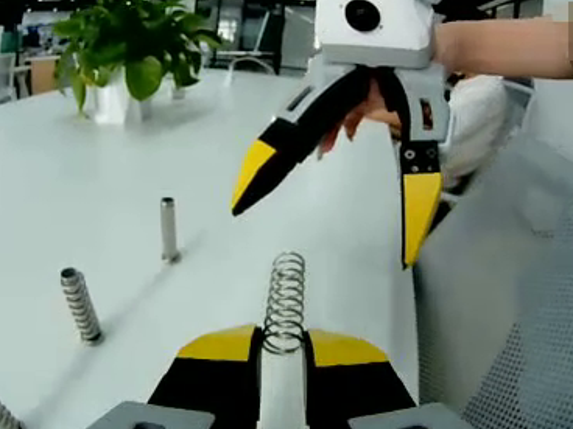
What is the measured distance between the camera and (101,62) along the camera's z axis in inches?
19.59

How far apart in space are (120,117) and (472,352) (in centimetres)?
69.4

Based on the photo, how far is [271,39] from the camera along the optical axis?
171.0 centimetres

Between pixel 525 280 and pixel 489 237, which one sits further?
pixel 489 237

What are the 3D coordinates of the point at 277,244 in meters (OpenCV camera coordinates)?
(-0.008, 0.029, 0.316)

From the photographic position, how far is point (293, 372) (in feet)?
0.631

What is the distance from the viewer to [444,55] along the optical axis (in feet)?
0.676

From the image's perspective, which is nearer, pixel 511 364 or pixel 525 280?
pixel 511 364

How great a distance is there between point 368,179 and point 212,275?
313mm

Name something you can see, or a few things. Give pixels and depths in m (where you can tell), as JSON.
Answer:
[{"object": "spring", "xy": [285, 286]}, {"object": "bare pin", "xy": [168, 227], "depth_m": 0.254}]

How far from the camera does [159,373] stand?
0.570 feet

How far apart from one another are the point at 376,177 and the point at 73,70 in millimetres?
643

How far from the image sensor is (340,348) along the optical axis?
0.098 metres

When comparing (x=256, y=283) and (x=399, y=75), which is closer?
(x=399, y=75)

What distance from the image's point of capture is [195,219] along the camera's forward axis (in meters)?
0.336

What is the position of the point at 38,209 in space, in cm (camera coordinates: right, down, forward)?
(-28.2, 0.0, 29.9)

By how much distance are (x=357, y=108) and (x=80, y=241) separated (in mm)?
274

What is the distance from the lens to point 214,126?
2.170 ft
